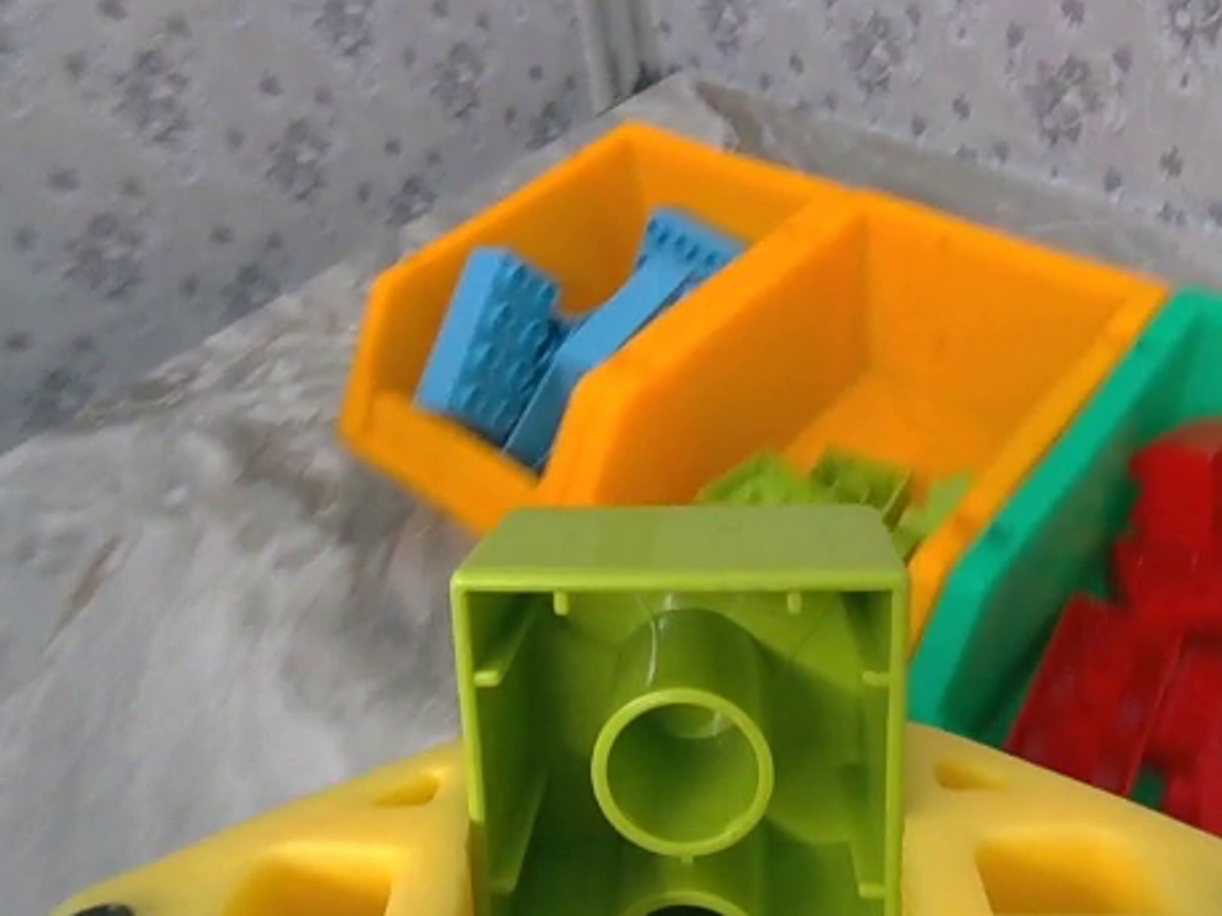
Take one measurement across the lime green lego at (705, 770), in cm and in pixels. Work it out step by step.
Real span ~ 2.9 cm
Endpoints: (467, 770), (901, 770)
Span in the image = 901 - 467 = 434 px
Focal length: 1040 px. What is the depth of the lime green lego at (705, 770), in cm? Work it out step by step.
Distance from the camera = focal length * real span / span in the image = 1040 * 2.9 / 434 = 6.9 cm
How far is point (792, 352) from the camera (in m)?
0.380
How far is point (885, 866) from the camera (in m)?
0.068
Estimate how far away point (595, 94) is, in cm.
73.0
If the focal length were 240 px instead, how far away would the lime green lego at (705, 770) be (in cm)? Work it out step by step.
Distance from the camera = focal length * real span / span in the image = 240 * 2.9 / 434 = 1.6 cm
